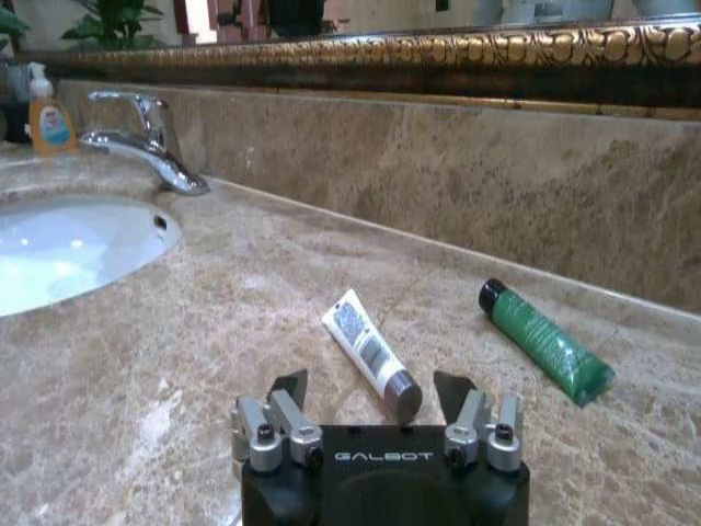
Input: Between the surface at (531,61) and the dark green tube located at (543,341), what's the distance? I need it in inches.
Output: 8.0 inches
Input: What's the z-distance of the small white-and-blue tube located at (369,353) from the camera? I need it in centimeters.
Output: 24.8 centimeters
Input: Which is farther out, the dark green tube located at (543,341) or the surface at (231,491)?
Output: the dark green tube located at (543,341)
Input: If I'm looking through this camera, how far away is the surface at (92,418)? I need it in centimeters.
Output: 22.8 centimeters
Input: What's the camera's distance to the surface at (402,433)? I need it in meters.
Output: 0.136 meters
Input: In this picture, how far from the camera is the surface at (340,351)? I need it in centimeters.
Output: 28.1 centimeters
